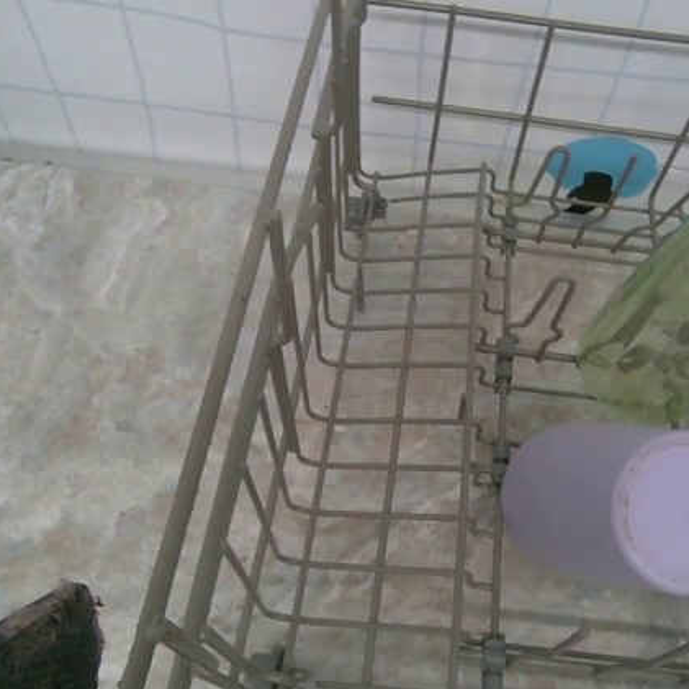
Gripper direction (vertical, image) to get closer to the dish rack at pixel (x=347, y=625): down.
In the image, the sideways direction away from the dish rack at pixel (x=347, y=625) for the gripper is right.
